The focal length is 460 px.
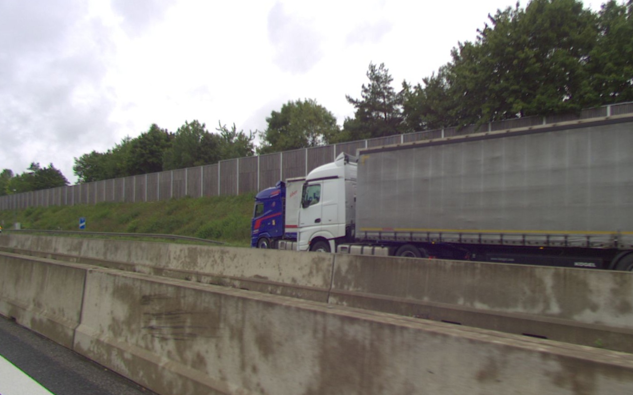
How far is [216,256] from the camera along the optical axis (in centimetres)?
1079

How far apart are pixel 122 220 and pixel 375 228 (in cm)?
5890

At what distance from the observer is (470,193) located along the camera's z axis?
12.3m

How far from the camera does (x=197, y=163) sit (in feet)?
214

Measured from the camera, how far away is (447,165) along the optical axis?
42.1ft

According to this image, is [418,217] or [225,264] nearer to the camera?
[225,264]

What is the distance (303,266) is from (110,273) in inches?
271

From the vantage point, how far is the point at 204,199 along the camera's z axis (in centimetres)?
5823

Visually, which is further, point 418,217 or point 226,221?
point 226,221

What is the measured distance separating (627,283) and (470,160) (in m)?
7.65

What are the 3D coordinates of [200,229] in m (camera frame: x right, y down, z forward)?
(-11.45, 3.08, 46.89)

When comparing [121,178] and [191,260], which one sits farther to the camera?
[121,178]

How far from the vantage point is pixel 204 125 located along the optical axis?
7029cm

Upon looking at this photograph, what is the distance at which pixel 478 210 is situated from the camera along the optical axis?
12084 millimetres

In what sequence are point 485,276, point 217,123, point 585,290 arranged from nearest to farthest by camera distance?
point 585,290
point 485,276
point 217,123

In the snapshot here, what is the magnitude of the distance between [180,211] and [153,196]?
636 inches

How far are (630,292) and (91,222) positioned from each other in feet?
256

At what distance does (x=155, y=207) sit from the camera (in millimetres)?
66107

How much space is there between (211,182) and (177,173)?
29.1 feet

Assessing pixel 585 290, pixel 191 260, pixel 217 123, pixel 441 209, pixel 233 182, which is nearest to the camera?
pixel 585 290

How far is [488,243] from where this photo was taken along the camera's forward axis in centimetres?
1368

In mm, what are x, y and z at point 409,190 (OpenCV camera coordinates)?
(3122, -215, 15366)

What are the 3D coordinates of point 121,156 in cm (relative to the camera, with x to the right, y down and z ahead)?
(-3279, -666, 8061)
